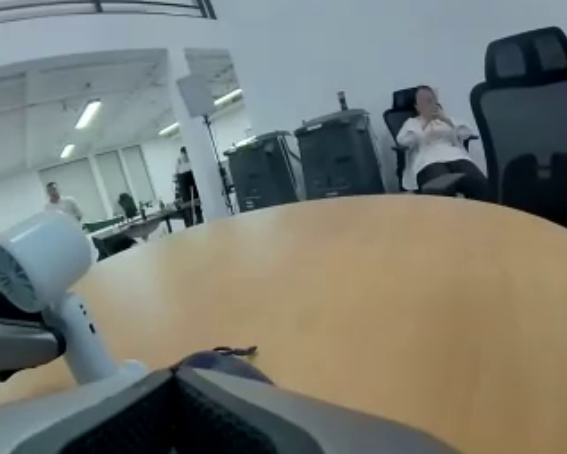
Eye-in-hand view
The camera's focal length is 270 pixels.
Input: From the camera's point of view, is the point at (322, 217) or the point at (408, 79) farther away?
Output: The point at (408, 79) is the more distant one.
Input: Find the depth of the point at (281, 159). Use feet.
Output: About 8.1 ft.
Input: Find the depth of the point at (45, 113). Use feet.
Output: Roughly 8.1 ft from the viewpoint.
